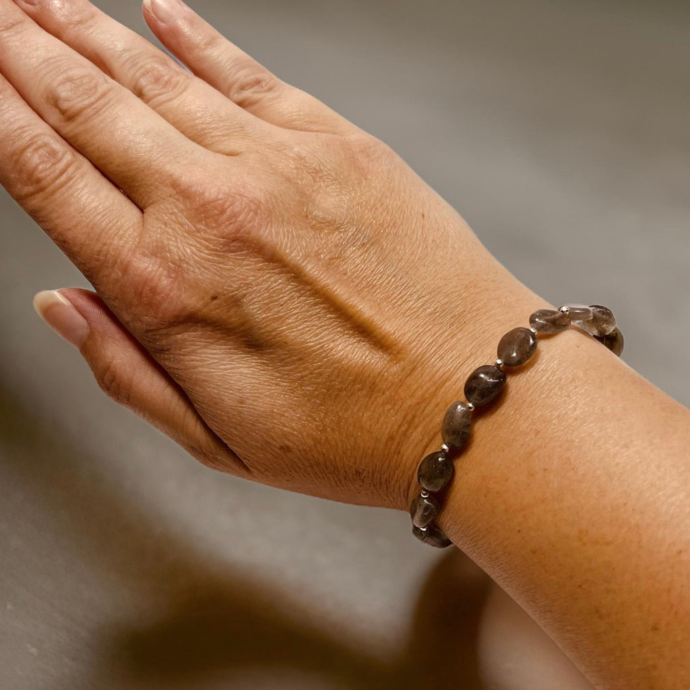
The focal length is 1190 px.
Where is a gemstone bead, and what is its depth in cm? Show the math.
Position in the image: (456, 425)
Opposite edges: (453, 447), (460, 401)
Apparent span = √((460 − 453)² + (447 − 401)²) = 47 px
Actual span ≈ 1.0 cm
Depth = focal length × actual span / apparent span = 1190 × 1.0 / 47 = 25.3 cm
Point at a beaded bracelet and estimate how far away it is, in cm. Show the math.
Position in the image: (488, 391)
Opposite edges: (410, 513), (577, 304)
Apparent span = √((577 − 410)² + (513 − 304)²) = 268 px
Actual span ≈ 6.0 cm
Depth = focal length × actual span / apparent span = 1190 × 6.0 / 268 = 26.6 cm
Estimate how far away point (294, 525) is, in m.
0.320
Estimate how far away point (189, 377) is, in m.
0.285
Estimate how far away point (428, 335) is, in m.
0.280
